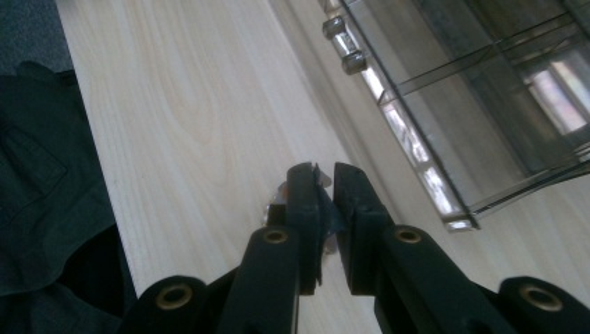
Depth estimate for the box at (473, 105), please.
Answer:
7.7 inches from the camera.
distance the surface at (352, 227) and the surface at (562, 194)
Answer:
My estimate is 7.7 inches.
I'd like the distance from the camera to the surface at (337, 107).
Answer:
Roughly 7.9 inches.
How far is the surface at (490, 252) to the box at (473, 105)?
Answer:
Just about 3.7 inches.
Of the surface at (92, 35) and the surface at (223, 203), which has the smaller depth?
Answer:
Looks like the surface at (223, 203).
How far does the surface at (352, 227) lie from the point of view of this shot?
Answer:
I'd say 3.1 inches.
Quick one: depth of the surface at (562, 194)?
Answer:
Its depth is about 7.6 inches.
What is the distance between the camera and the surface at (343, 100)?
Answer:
Close to 8.0 inches.
